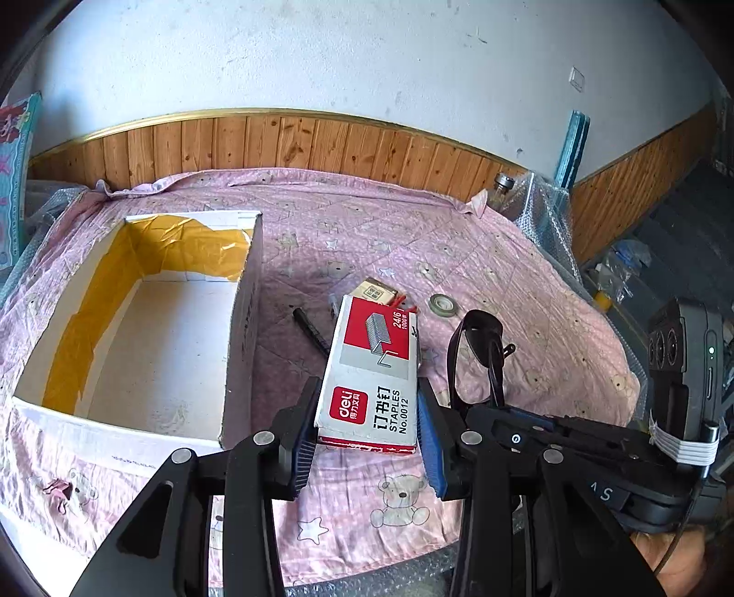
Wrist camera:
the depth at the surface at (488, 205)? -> ~33.2 in
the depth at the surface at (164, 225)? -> ~12.2 in
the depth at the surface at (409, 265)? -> ~21.4 in
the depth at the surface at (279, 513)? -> ~7.7 in
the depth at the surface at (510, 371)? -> ~15.3 in
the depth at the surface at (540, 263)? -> ~28.1 in
